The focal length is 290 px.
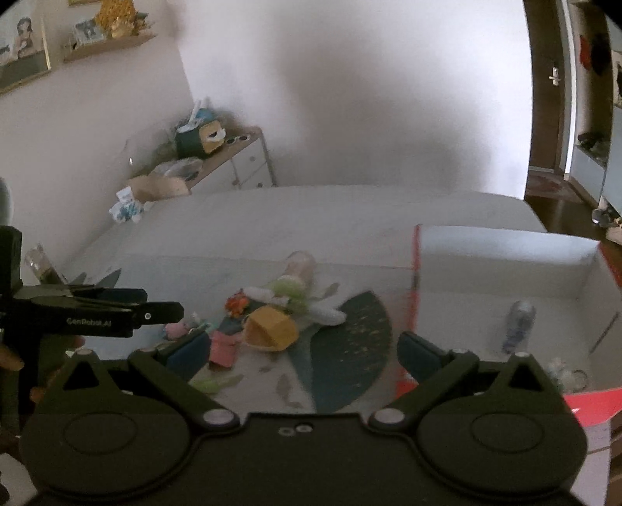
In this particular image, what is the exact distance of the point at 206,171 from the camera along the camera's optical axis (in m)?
0.971

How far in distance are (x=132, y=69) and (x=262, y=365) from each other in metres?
1.250

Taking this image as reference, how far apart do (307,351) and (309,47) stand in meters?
1.177

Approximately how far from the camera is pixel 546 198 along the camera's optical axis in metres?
1.726

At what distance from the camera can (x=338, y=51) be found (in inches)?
36.63

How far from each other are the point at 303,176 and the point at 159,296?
3.430 ft

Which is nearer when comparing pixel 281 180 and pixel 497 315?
pixel 497 315

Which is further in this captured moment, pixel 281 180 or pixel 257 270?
pixel 281 180

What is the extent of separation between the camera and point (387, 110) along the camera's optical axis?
104.7cm

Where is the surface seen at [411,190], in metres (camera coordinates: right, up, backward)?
(0.239, 0.180, -0.612)

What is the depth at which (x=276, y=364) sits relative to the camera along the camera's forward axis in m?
0.343

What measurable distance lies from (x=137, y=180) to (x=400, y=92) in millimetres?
1076

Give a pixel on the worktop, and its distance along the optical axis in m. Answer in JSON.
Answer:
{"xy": [311, 218], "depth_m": 0.593}

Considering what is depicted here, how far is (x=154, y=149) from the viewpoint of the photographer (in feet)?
3.199

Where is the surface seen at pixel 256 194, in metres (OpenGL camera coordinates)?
(-0.131, 0.198, -0.749)

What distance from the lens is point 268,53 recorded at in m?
0.998

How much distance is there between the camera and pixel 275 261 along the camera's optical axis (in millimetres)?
505

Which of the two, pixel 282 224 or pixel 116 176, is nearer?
pixel 282 224
